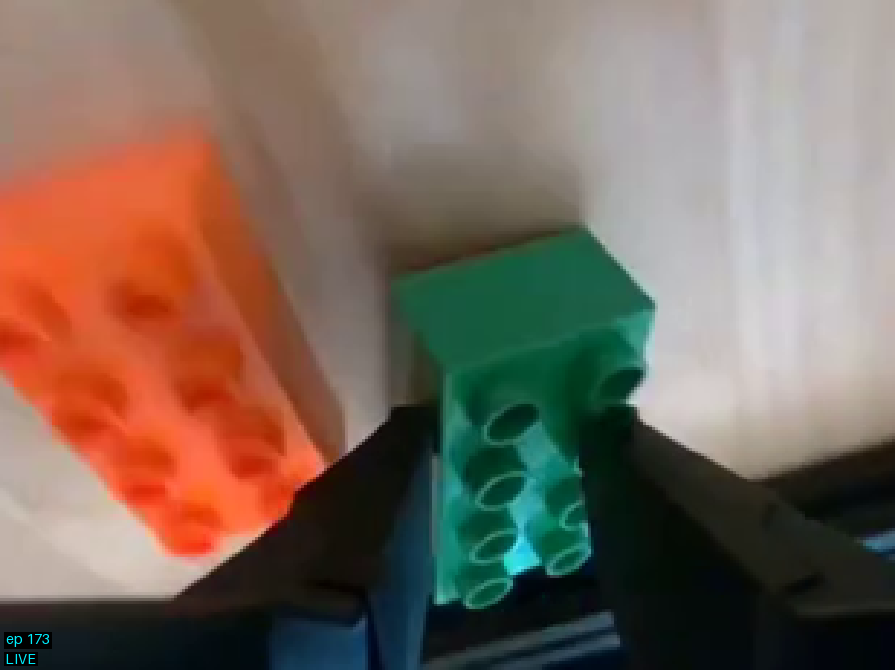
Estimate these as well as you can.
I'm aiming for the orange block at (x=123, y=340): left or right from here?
Left.
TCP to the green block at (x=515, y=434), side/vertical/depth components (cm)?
0.1 centimeters right, then 0.5 centimeters up, then 0.7 centimeters back.
